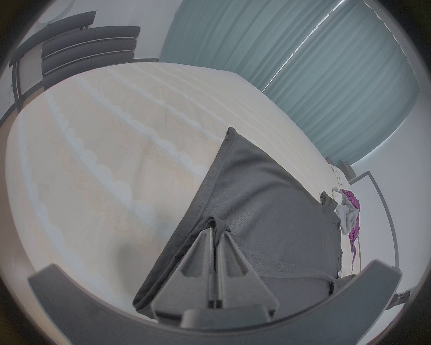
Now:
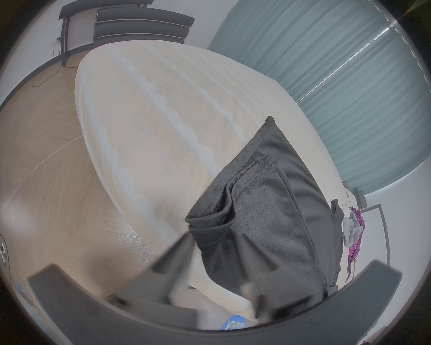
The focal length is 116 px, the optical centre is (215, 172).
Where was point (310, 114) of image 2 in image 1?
[279, 99]
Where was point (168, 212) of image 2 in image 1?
moved
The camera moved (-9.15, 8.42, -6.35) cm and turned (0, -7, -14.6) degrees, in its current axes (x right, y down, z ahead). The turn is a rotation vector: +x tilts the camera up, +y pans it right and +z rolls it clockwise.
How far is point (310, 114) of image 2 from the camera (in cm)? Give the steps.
In image 1: (279, 99)
Lens distortion: too large to triangulate
Depth by eye ≈ 110.0 cm
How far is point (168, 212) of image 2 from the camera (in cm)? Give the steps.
In image 1: it moved, so can't triangulate
Depth by eye ≈ 8.6 cm
